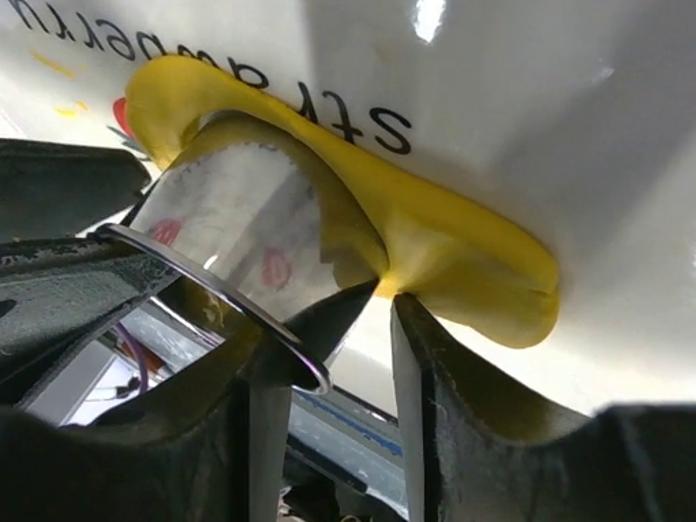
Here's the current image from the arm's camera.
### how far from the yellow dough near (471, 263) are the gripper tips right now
4.6 centimeters.

